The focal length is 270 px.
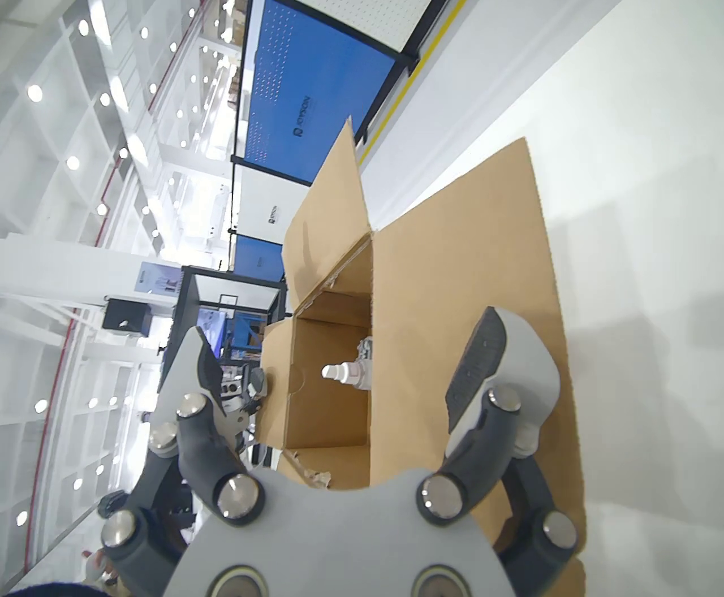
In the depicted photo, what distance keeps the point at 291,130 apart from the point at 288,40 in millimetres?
718

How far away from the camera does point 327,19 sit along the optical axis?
1610mm

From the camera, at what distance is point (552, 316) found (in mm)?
103

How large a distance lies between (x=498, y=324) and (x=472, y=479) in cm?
4.7

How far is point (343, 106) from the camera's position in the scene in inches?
85.51

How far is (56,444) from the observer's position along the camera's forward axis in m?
3.70

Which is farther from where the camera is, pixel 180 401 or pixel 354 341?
pixel 354 341

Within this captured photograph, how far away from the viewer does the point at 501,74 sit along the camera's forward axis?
1.10 meters

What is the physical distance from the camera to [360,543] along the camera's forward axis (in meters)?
0.05

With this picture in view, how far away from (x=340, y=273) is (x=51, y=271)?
4.57 m

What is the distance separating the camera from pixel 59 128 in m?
3.32

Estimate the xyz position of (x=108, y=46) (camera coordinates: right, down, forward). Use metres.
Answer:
(-3.305, -3.577, 3.246)

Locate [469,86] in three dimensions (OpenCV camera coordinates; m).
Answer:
(0.610, -1.111, 1.292)

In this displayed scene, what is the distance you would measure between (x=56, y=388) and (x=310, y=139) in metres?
5.00

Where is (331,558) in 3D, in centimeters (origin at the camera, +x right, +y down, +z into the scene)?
(-0.3, 4.6, 4.9)

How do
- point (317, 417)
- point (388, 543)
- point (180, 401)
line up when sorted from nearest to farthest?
point (388, 543) < point (180, 401) < point (317, 417)

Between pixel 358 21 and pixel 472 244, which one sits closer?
pixel 472 244

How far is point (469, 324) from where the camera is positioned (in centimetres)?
13.5

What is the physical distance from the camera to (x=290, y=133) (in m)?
2.42

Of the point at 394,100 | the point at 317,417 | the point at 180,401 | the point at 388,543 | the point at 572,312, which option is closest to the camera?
the point at 388,543

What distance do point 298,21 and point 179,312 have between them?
2031mm

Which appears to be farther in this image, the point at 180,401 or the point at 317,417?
the point at 317,417

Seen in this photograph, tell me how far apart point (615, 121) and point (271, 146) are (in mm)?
2892
